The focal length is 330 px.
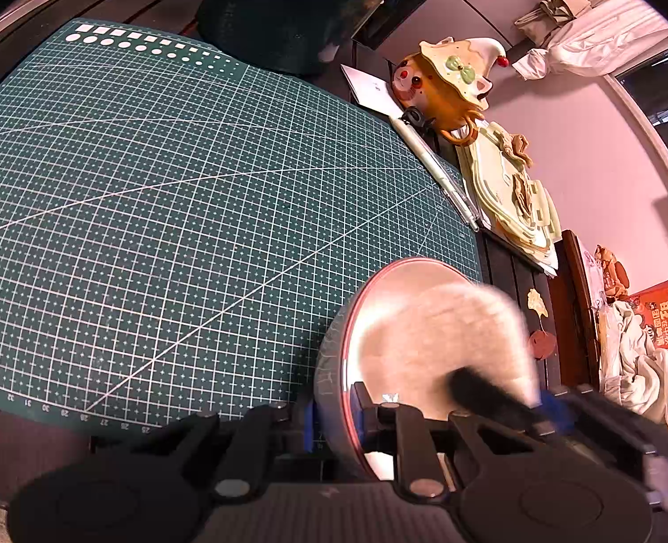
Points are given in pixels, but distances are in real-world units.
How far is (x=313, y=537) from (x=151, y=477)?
3.8 centimetres

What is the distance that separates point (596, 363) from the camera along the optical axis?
1869mm

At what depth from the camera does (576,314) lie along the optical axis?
2.060m

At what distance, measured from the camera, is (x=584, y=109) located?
108.6cm

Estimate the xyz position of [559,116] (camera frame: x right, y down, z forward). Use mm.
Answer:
(1048, -787, 1205)

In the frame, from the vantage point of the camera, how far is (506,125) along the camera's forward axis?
1447 mm

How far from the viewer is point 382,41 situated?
4.650ft

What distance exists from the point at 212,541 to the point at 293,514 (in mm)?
16

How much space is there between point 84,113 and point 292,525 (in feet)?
0.999

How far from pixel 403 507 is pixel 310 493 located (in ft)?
0.060

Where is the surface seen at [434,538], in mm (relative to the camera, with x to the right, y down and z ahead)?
(17, 44, 41)

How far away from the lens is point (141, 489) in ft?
0.161

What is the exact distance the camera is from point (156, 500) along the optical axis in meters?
0.047

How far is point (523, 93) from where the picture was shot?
1.340 metres

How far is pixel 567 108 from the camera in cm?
116.0

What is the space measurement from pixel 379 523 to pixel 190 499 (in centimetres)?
3.7

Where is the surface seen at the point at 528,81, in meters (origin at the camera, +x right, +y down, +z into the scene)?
(0.974, -1.025, 1.310)
